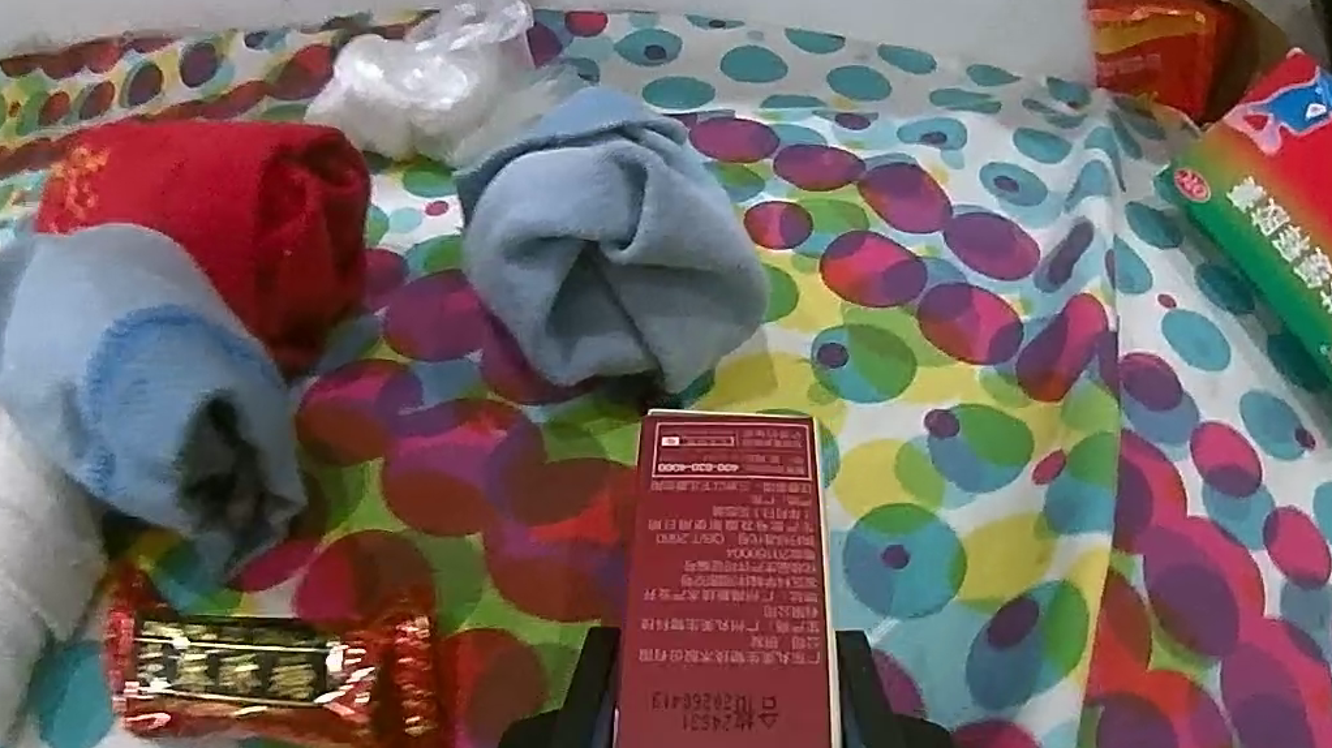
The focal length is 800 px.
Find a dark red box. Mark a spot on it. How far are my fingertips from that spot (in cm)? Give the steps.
Where the fingertips would meet: pixel (731, 670), depth ≈ 12.9 cm
Dark red box: pixel (729, 596), depth ≈ 10.8 cm
Ahead = object depth − fingertip depth = 10.8 − 12.9 = -2.1 cm
Right of the fingertips ≈ 0.0 cm
Down from the fingertips ≈ -1.7 cm
Total distance = √(ahead² + right² + down²) = √((-2.1)² + 0.0² + (-1.7)²) = 2.7 cm
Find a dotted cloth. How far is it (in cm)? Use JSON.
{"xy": [989, 375], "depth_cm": 18.2}
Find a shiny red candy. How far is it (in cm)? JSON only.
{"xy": [271, 670], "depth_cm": 10.9}
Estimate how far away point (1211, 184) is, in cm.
20.9
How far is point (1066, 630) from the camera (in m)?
0.121
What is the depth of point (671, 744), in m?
0.094
